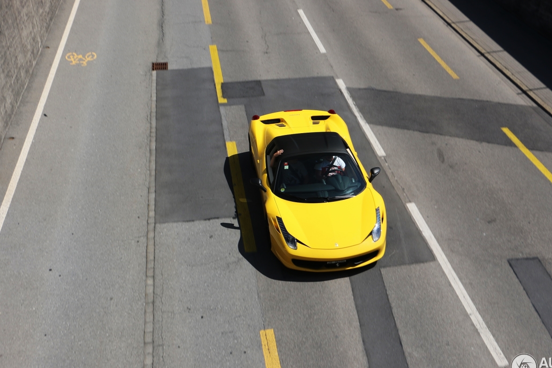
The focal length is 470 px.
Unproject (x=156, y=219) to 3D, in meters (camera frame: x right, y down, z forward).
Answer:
(-2.24, 0.66, 8.90)

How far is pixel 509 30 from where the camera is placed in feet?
50.9

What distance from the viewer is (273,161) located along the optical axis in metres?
8.45

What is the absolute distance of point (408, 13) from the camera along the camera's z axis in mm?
16620

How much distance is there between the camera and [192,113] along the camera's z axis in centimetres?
1167

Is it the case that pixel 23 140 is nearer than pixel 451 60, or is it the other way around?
pixel 23 140

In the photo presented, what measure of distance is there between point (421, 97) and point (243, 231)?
659cm

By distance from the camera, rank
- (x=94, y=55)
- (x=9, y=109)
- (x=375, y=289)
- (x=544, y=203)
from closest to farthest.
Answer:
(x=375, y=289)
(x=544, y=203)
(x=9, y=109)
(x=94, y=55)

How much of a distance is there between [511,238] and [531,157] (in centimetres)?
292

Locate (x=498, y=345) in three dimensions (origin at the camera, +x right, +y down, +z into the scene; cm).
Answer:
(329, 238, 692)

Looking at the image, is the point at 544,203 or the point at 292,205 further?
the point at 544,203

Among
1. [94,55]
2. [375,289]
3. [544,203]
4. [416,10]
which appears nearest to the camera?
[375,289]

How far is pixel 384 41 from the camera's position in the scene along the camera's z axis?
1489cm

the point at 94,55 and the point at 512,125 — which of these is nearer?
the point at 512,125

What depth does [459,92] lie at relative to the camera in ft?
41.4

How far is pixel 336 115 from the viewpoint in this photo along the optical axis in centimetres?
990

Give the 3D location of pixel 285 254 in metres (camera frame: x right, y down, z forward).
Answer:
(0.15, 1.12, 7.49)

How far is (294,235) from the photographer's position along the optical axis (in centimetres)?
746

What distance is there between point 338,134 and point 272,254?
2576 millimetres

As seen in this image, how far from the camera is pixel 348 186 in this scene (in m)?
8.04

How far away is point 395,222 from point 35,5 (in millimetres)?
12215

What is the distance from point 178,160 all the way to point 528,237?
23.3ft

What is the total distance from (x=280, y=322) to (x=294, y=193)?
6.88ft
